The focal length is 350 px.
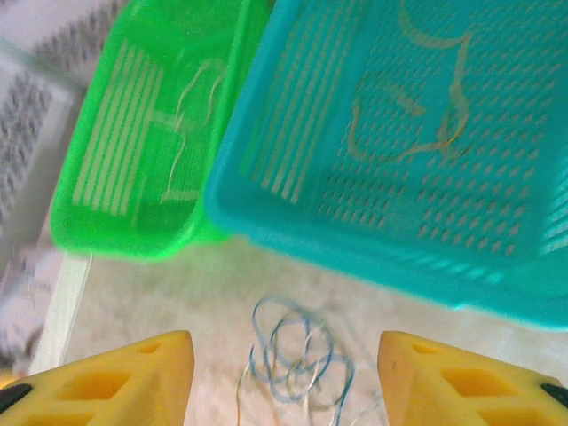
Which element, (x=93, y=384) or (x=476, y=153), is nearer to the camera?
(x=93, y=384)

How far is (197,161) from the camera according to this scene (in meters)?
0.454

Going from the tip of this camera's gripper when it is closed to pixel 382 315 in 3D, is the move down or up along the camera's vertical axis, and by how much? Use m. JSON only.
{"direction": "down", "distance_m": 0.046}

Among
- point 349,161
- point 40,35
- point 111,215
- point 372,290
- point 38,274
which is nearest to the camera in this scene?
point 372,290

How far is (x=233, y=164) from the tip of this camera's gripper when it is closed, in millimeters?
213

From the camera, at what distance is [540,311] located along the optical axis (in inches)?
6.04

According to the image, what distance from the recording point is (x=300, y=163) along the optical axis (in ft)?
1.117

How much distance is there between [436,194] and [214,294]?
24.7 cm

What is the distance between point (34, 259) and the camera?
0.533m

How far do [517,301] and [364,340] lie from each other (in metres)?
0.151

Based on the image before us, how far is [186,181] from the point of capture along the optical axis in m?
0.455

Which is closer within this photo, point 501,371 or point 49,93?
point 501,371

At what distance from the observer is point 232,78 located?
0.322 meters

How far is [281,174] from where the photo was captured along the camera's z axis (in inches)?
12.82

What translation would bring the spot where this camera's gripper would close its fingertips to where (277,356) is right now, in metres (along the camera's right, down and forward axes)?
(-0.007, 0.095, 0.231)

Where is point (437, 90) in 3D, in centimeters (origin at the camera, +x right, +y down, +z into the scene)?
(13.9, -11.6, 31.6)

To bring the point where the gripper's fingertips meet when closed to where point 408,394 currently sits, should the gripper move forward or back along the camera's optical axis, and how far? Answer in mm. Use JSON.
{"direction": "back", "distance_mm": 20}

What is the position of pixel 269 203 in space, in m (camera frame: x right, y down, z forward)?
(-0.013, -0.012, 0.314)

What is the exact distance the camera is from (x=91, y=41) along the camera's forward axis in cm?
60.6

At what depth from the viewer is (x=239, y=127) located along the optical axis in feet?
0.943

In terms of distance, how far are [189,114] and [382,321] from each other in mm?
375

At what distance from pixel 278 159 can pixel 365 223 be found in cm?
9.8

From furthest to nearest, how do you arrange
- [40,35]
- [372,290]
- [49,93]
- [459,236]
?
[49,93], [40,35], [372,290], [459,236]

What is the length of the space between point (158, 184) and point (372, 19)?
13.19 inches

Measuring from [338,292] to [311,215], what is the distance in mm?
79

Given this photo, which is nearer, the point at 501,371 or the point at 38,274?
the point at 501,371

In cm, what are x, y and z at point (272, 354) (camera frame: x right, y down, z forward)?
(-1.1, 13.0, 32.8)
